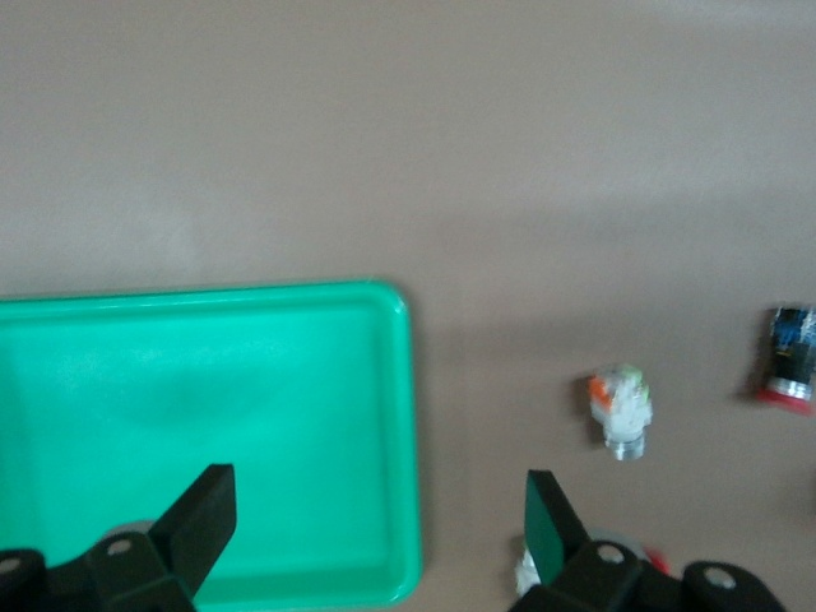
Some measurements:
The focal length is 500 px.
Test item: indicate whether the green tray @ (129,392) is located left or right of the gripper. Left
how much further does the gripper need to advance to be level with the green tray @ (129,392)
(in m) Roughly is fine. 0.20 m
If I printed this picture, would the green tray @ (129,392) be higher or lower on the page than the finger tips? Higher
